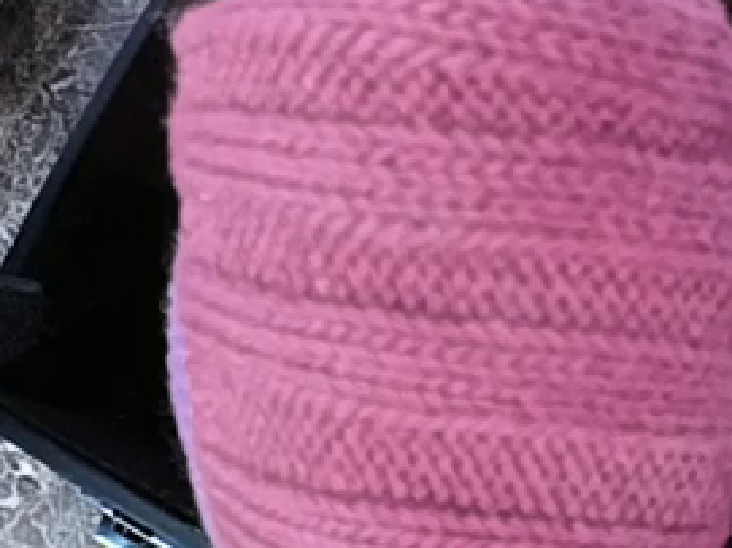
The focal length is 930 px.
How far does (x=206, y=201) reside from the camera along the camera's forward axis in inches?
2.33

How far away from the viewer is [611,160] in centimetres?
5.1

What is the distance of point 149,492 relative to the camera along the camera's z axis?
7.61 inches

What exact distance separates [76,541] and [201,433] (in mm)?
239

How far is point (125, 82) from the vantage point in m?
0.22

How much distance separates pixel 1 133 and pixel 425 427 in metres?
0.31

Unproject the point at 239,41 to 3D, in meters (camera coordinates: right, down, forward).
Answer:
(-0.008, -0.014, 0.056)

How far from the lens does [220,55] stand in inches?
2.27

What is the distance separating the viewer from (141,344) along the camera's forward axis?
246mm

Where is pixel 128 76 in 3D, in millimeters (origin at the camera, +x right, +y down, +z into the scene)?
(-60, -49, 224)

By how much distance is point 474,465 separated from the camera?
52 mm

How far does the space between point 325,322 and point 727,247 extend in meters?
0.03

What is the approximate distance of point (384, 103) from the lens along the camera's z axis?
0.05 meters

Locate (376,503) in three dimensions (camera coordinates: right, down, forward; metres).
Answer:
(0.001, 0.013, 0.053)

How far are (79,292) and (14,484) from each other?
95 mm

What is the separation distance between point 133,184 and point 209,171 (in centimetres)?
18.2

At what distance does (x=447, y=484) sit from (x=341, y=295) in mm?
12

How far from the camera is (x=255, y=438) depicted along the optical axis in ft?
0.19
